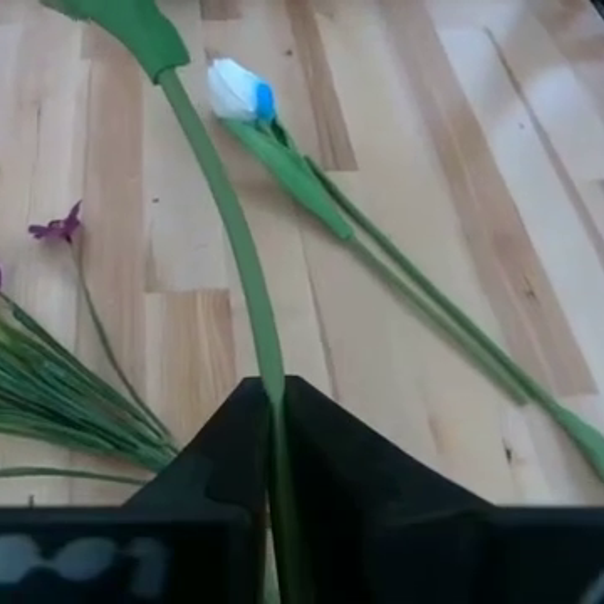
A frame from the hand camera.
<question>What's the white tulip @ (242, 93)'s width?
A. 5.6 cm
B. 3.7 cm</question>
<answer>B. 3.7 cm</answer>
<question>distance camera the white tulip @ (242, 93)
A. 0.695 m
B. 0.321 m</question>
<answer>B. 0.321 m</answer>
